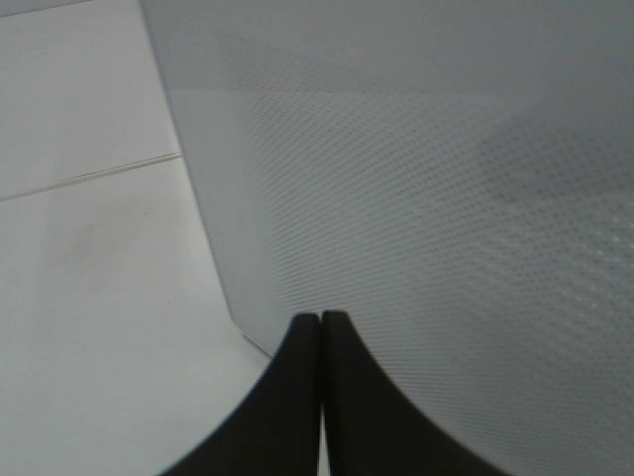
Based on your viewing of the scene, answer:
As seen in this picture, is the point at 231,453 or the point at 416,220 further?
the point at 416,220

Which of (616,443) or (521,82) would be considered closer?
(521,82)

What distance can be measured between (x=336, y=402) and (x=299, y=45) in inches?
4.02

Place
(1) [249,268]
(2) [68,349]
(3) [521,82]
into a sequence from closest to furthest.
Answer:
(3) [521,82] < (1) [249,268] < (2) [68,349]

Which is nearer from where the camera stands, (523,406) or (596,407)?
(596,407)

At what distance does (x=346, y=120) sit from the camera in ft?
0.480

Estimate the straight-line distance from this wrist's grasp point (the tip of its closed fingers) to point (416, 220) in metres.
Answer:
0.051

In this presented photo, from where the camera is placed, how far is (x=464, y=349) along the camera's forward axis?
6.54 inches

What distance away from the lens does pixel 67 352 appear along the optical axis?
32.9 centimetres

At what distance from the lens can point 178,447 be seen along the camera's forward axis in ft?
0.896

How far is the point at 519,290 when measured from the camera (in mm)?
135

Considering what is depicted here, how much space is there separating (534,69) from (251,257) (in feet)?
0.557

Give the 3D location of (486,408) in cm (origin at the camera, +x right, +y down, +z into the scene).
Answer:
(6.1, 6.8, 17.6)

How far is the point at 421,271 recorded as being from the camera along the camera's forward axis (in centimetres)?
15.9

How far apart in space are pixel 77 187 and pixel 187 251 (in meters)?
0.161

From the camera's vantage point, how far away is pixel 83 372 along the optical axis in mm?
316

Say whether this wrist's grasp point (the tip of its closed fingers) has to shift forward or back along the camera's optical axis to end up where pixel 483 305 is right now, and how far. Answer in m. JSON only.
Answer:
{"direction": "forward", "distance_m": 0.027}

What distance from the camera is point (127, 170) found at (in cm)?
49.1

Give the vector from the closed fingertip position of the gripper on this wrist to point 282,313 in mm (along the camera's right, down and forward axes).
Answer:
(-17, 19, 135)

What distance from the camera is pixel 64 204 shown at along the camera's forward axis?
1.495 ft

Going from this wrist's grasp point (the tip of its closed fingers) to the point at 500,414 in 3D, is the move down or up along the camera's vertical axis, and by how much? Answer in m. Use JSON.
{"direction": "down", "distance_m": 0.037}

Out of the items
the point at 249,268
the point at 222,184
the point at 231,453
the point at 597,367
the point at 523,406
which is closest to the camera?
the point at 231,453

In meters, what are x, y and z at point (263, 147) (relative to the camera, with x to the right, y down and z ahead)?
(-0.020, -0.026, 0.185)

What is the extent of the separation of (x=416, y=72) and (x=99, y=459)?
0.268m

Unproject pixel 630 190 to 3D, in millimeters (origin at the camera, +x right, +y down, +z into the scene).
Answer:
(65, -5, 102)

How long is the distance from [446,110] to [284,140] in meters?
0.067

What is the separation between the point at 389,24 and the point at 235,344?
0.819 feet
